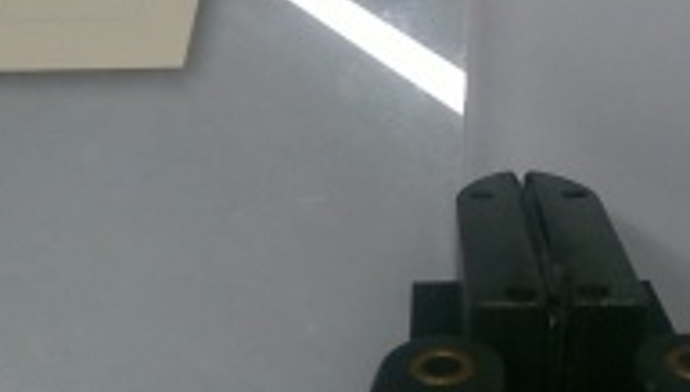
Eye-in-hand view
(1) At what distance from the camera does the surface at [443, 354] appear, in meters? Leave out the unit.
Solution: 0.075
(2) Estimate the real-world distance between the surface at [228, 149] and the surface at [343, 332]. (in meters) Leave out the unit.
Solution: 0.045
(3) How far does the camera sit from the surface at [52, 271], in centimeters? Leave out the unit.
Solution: 15.4
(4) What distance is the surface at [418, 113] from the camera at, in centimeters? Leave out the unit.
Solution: 15.2
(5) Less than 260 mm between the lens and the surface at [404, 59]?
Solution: Yes.
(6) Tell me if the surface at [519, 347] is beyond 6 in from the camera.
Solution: No.
